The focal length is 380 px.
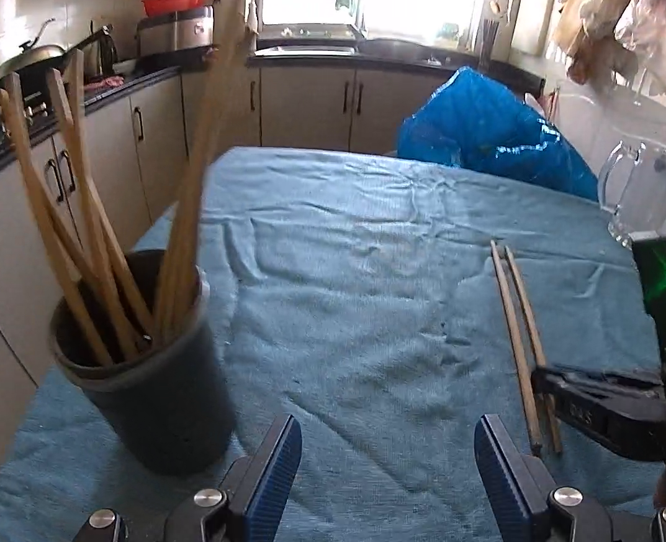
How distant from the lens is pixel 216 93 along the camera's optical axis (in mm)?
158

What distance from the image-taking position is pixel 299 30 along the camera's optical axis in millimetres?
1763

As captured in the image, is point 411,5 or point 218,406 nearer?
point 218,406

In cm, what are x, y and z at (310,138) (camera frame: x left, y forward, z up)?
(10.5, 150.2, 54.4)

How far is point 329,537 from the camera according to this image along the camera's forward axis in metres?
0.161

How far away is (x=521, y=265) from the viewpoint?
1.197ft

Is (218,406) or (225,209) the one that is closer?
(218,406)

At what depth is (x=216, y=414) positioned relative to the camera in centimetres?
18.4

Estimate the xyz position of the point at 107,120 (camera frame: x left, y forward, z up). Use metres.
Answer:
(0.726, 0.994, 0.495)

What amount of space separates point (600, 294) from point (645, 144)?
259 millimetres

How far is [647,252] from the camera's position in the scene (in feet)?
0.425

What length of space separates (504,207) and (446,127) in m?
0.346

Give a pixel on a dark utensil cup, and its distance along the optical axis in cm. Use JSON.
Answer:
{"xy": [157, 380], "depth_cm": 14.0}

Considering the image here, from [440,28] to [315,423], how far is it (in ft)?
6.565

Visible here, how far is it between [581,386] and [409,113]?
1401mm

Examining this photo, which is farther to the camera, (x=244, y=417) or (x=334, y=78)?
(x=334, y=78)

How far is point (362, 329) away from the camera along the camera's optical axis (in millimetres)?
283

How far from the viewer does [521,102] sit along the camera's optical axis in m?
0.732
